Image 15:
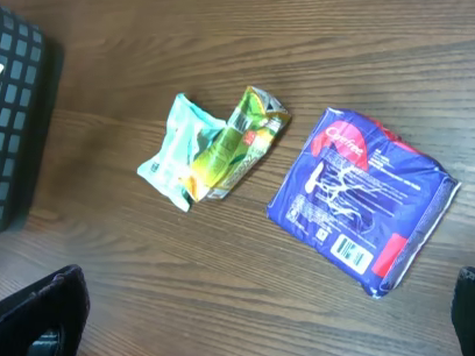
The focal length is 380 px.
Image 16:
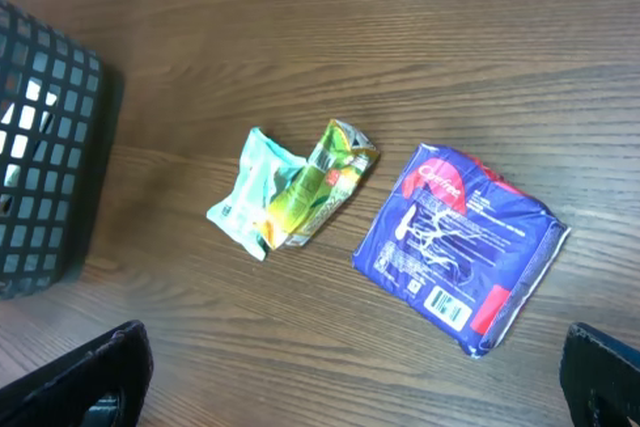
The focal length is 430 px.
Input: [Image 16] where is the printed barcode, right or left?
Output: Right.
